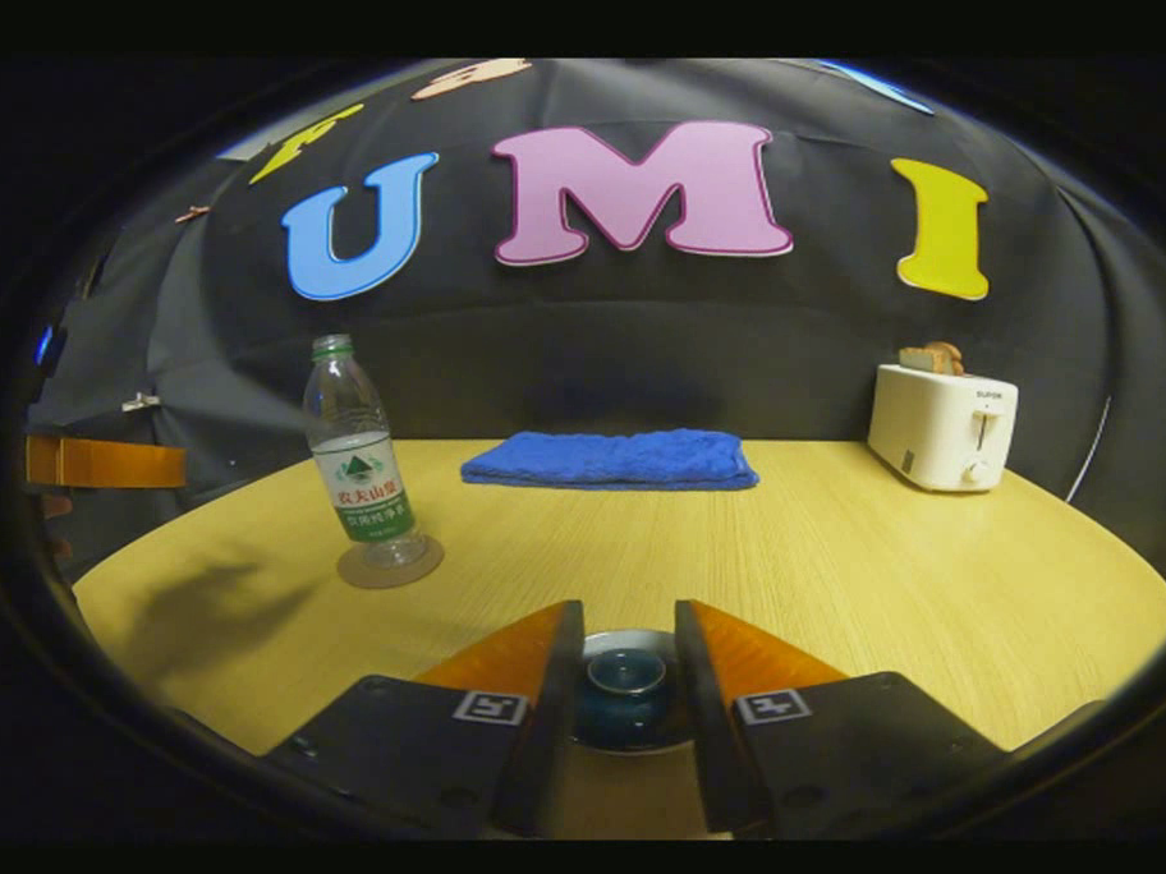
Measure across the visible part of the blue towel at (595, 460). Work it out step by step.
Actual size ≈ 32.8 cm
Opposite edges: (471, 460), (746, 460)
Size in pixels = 746 - 471 = 275 px
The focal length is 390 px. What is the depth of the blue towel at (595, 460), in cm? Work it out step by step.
Distance = focal length * actual size / size in pixels = 390 * 32.8 / 275 = 46.5 cm
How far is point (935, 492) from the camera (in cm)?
35.4
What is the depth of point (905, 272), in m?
0.337
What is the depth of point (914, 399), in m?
0.340
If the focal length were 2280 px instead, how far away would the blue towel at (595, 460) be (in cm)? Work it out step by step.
Distance = focal length * actual size / size in pixels = 2280 * 32.8 / 275 = 271.9 cm
